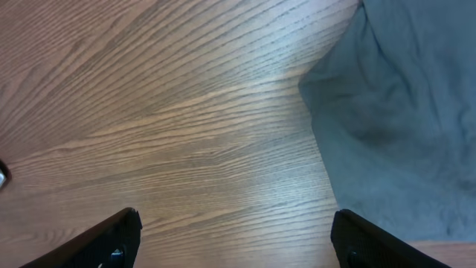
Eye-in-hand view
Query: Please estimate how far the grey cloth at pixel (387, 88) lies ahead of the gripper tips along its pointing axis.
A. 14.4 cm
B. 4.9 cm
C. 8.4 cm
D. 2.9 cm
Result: A
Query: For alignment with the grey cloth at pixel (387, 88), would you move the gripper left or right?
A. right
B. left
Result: A
